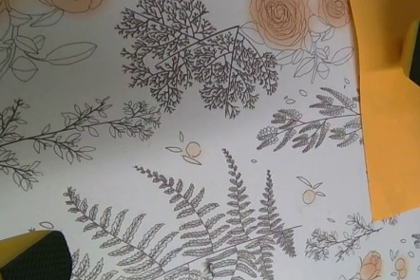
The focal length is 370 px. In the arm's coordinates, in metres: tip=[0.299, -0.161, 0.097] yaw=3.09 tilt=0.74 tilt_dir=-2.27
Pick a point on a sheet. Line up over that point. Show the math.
Sheet: at (409, 100)
Spot straight below the gripper: (157, 207)
Offset right in the image ≈ 0.171 m
Offset up in the image ≈ 0.059 m
Image right, in the arm's axes = (cos(yaw), sin(yaw)) = (cos(3.09), sin(3.09)) = (-0.999, 0.052)
Image up, in the arm's axes = (-sin(yaw), cos(yaw)) = (-0.052, -0.999)
Move = offset right × image right + offset up × image up = 0.171 × (-0.999, 0.052) + 0.059 × (-0.052, -0.999) = (-0.174, -0.050) m
Target = tip + move = (0.299, -0.161) + (-0.174, -0.050) = (0.125, -0.211) m
Distance to move = √((-0.174)² + (-0.050)²) = 0.181 m
Lined up to begin with (within 0.02 m)? 0.181 ≥ 0.02, so no
